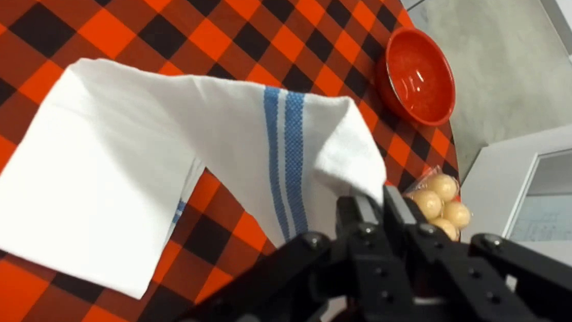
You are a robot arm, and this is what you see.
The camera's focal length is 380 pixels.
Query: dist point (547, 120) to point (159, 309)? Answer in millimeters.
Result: Around 2707 millimeters.
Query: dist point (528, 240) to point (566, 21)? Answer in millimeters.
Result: Around 2066 millimeters.
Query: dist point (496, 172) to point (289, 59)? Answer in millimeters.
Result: Around 1523 millimeters.
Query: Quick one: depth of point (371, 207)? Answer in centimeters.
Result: Around 15 centimeters.
